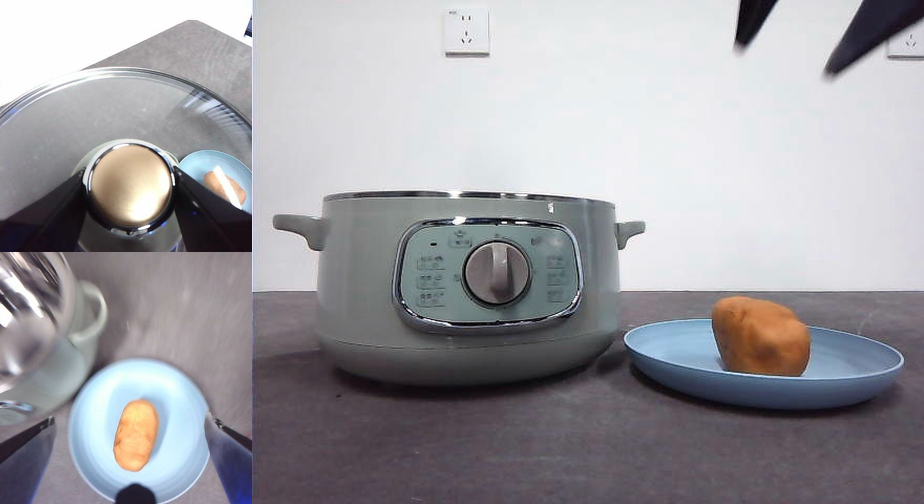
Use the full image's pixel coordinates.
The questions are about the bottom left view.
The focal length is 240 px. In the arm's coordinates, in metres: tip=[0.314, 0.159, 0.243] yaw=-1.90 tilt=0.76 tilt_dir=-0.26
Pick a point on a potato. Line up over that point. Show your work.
Potato: pixel (136, 433)
Going straight down, the gripper lands at: (138, 450)
Gap right in the image ≈ -0.004 m
Gap up in the image ≈ 0.020 m
Image right, in the arm's axes = (cos(yaw), sin(yaw)) = (cos(-1.90), sin(-1.90)) = (-0.323, -0.946)
Image up, in the arm's axes = (-sin(yaw), cos(yaw)) = (0.946, -0.323)
Move = gap right × image right + gap up × image up = -0.004 × (-0.323, -0.946) + 0.020 × (0.946, -0.323) = (0.020, -0.003) m
New position = tip + move = (0.314, 0.159) + (0.020, -0.003) = (0.334, 0.156) m
Distance to move = √(0.020² + (-0.003)²) = 0.02022 m
Lined up before moving (within 0.02 m)? 0.02022 ≥ 0.02, so no
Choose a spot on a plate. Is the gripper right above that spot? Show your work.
Plate: pixel (184, 409)
Going straight down, the gripper lands at: (138, 450)
Gap right in the image ≈ 0.067 m
Gap up in the image ≈ 0.063 m
Image right, in the arm's axes = (cos(yaw), sin(yaw)) = (cos(-1.90), sin(-1.90)) = (-0.323, -0.946)
Image up, in the arm's axes = (-sin(yaw), cos(yaw)) = (0.946, -0.323)
Move = gap right × image right + gap up × image up = 0.067 × (-0.323, -0.946) + 0.063 × (0.946, -0.323) = (0.038, -0.084) m
New position = tip + move = (0.314, 0.159) + (0.038, -0.084) = (0.352, 0.075) m
Distance to move = √(0.038² + (-0.084)²) = 0.092 m
Lined up (within 0.02 m)? 0.092 ≥ 0.02, so no
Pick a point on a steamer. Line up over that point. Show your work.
Steamer: pixel (64, 373)
Going straight down, the gripper lands at: (138, 450)
Gap right in the image ≈ -0.093 m
Gap up in the image ≈ 0.091 m
Image right, in the arm's axes = (cos(yaw), sin(yaw)) = (cos(-1.90), sin(-1.90)) = (-0.323, -0.946)
Image up, in the arm's axes = (-sin(yaw), cos(yaw)) = (0.946, -0.323)
Move = gap right × image right + gap up × image up = -0.093 × (-0.323, -0.946) + 0.091 × (0.946, -0.323) = (0.116, 0.059) m
New position = tip + move = (0.314, 0.159) + (0.116, 0.059) = (0.430, 0.218) m
Distance to move = √(0.116² + 0.059²) = 0.130 m
Lined up before moving (within 0.02 m)? 0.130 ≥ 0.02, so no
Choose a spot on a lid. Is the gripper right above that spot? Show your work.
Lid: pixel (7, 326)
Going straight down, the gripper lands at: (138, 450)
Gap right in the image ≈ -0.224 m
Gap up in the image ≈ 0.204 m
Image right, in the arm's axes = (cos(yaw), sin(yaw)) = (cos(-1.90), sin(-1.90)) = (-0.323, -0.946)
Image up, in the arm's axes = (-sin(yaw), cos(yaw)) = (0.946, -0.323)
Move = gap right × image right + gap up × image up = -0.224 × (-0.323, -0.946) + 0.204 × (0.946, -0.323) = (0.265, 0.146) m
New position = tip + move = (0.314, 0.159) + (0.265, 0.146) = (0.579, 0.305) m
Distance to move = √(0.265² + 0.146²) = 0.303 m
Lined up (within 0.02 m)? 0.303 ≥ 0.02, so no
